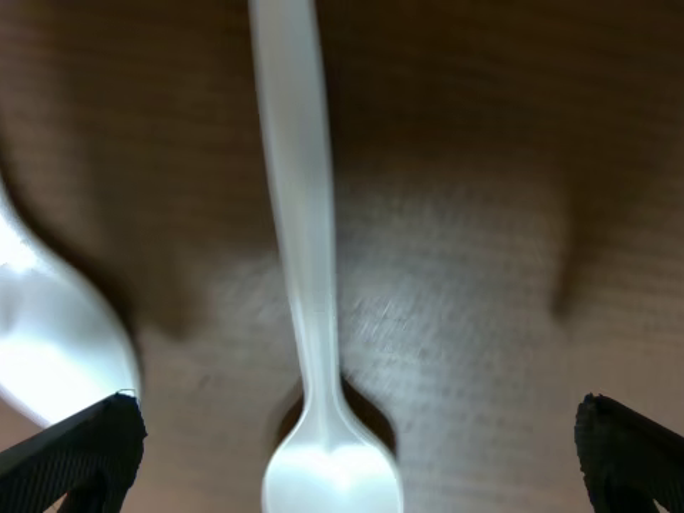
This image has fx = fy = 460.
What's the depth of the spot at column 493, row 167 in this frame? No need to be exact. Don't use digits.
Nine centimetres.

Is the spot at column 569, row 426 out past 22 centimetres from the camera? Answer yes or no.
No.

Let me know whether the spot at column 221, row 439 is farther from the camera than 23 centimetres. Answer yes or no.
No.

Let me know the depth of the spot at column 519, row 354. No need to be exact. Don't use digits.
Eleven centimetres.

